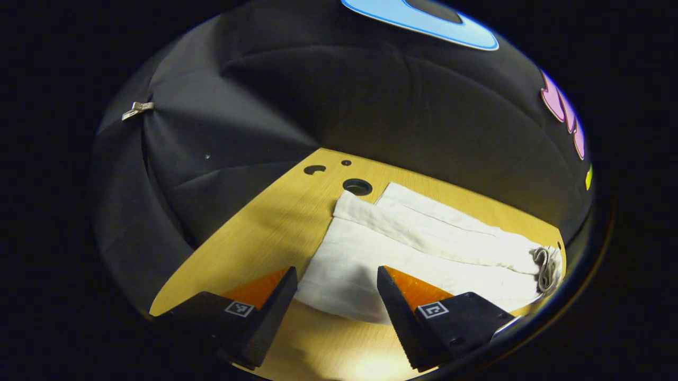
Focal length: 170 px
1. the spot at pixel column 371, row 296 further than 6.5 centimetres from cam
Yes
2. Distance from the spot at pixel column 336, row 261 to the spot at pixel column 416, row 97?
30.3 centimetres
3. the spot at pixel column 276, row 87 or the spot at pixel column 336, row 261 nearer to camera
The spot at pixel column 336, row 261
4. Depth of the spot at pixel column 398, row 79 from the viewer?
19.9 centimetres
